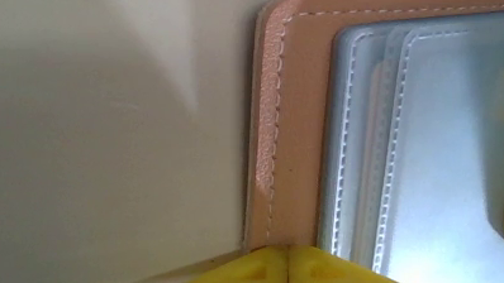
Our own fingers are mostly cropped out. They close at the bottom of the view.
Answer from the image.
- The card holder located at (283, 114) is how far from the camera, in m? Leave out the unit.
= 0.083
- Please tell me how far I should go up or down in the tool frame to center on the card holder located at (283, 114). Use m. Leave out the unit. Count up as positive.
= 0.032
